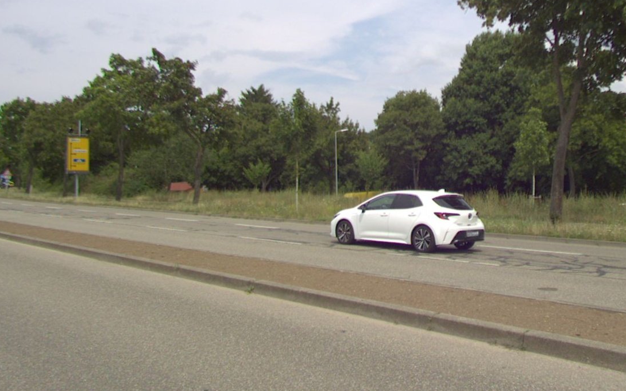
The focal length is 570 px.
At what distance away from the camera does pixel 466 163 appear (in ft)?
143

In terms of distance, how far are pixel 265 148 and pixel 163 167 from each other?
1150 centimetres

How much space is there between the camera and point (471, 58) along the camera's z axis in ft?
159

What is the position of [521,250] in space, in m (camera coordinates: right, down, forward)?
(5.10, 1.31, 13.54)

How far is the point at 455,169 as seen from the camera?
44.4 m

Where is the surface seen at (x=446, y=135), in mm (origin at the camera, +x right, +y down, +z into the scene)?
(11070, -4828, 46357)

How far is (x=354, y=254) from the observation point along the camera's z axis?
12.1 metres

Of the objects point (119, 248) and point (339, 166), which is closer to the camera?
point (119, 248)

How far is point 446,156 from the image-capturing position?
152 feet

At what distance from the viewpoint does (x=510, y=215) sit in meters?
11.9

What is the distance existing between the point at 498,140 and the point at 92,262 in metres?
37.8

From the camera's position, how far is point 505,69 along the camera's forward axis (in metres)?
43.8

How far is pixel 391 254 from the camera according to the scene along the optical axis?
12.2 metres

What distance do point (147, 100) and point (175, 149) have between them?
24801mm

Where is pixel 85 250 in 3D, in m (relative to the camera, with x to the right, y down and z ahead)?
(-4.38, 1.03, 12.05)

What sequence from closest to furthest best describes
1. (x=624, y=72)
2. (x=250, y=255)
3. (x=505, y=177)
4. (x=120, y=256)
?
(x=120, y=256) → (x=250, y=255) → (x=624, y=72) → (x=505, y=177)

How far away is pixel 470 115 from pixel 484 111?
1.64 m

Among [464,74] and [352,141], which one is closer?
[464,74]

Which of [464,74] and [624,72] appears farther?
[464,74]

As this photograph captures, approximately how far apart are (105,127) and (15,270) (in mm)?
40079

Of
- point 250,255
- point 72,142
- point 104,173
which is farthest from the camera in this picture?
point 104,173

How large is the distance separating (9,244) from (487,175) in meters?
36.8

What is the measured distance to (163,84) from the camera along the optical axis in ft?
121
